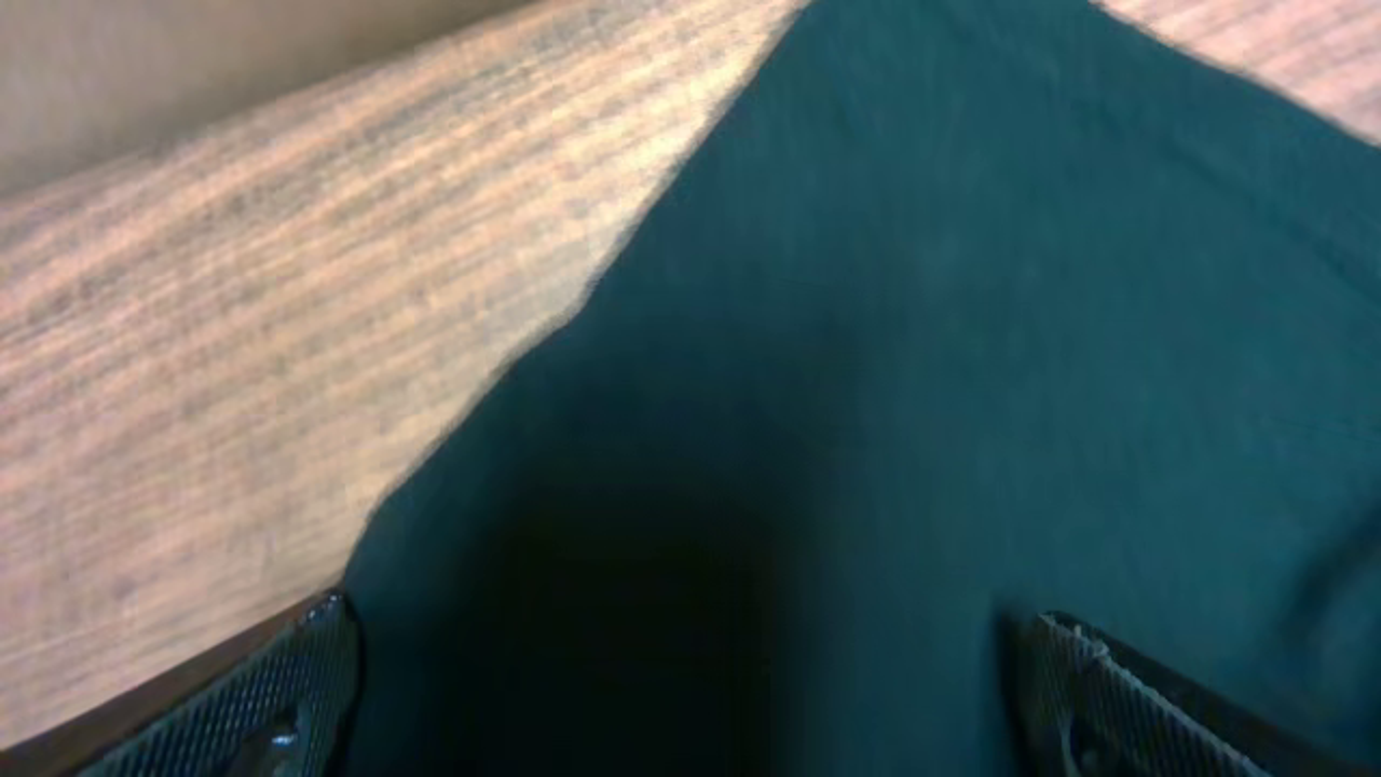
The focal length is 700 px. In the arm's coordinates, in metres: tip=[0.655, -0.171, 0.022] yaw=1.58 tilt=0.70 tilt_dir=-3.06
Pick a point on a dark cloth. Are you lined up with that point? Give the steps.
Dark cloth: at (956, 378)
Where the gripper would land, going straight down: (693, 625)
Offset right in the picture ~ 0.044 m
Offset up in the picture ~ 0.041 m
Picture right, in the arm's axes = (cos(yaw), sin(yaw)) = (cos(1.58), sin(1.58)) = (-0.009, 1.000)
Picture up, in the arm's axes = (-sin(yaw), cos(yaw)) = (-1.000, -0.009)
Move = offset right * picture right + offset up * picture up = 0.044 * (-0.009, 1.000) + 0.041 * (-1.000, -0.009) = (-0.041, 0.044) m
Target = tip + move = (0.655, -0.171) + (-0.041, 0.044) = (0.614, -0.127) m
Distance to move = sqrt((-0.041)**2 + 0.044**2) = 0.060 m
Lined up (within 0.02 m)? 0.060 >= 0.02, so no
